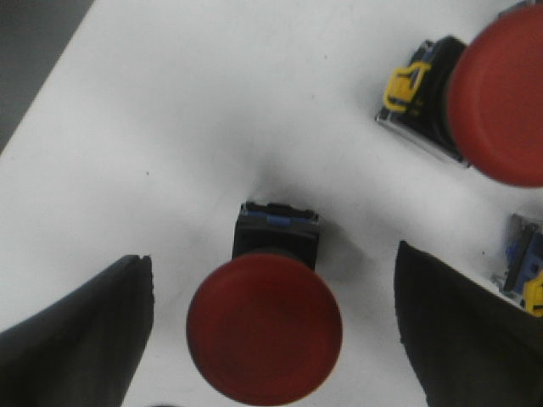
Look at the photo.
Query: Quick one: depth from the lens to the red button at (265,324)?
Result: 0.101 m.
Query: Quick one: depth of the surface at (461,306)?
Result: 0.087 m.
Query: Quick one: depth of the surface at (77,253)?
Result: 0.176 m.
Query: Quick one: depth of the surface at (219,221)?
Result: 0.172 m.
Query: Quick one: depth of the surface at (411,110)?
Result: 0.129 m.
